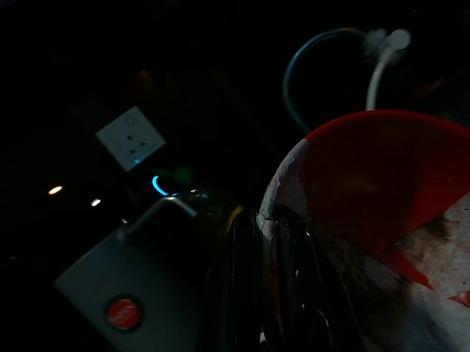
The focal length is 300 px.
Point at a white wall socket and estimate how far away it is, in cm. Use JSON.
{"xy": [131, 138], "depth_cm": 48.6}
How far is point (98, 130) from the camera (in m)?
0.48
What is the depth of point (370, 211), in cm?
14.7
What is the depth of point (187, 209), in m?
0.31
